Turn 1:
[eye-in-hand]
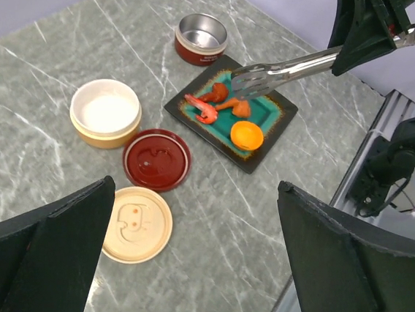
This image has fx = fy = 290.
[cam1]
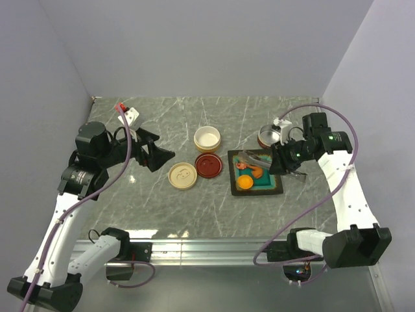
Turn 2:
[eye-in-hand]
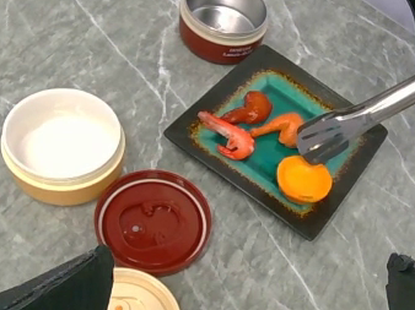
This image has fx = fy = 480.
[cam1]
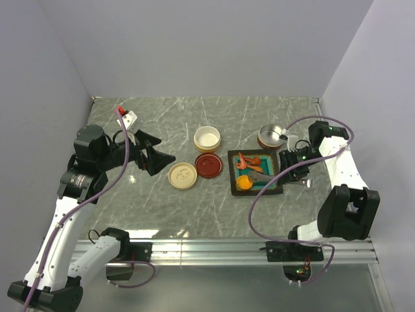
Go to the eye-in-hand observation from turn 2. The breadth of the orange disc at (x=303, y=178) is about 6 cm.
